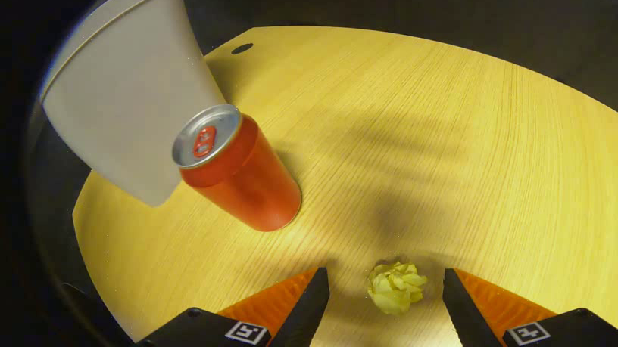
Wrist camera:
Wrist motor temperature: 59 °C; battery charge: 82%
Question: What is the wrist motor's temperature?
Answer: 59 °C

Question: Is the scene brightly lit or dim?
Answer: Brightly lit

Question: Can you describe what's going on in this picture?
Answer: A gripper with black and orange fingers is positioned around a crumpled yellowish ball on a light wooden table. A red drink can and a whitish container are also on the table, and the area beyond it is dark.

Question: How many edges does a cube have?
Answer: 12 edges

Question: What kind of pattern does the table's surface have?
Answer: Light wood grain

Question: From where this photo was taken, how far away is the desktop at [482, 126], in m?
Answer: about 0.198 m

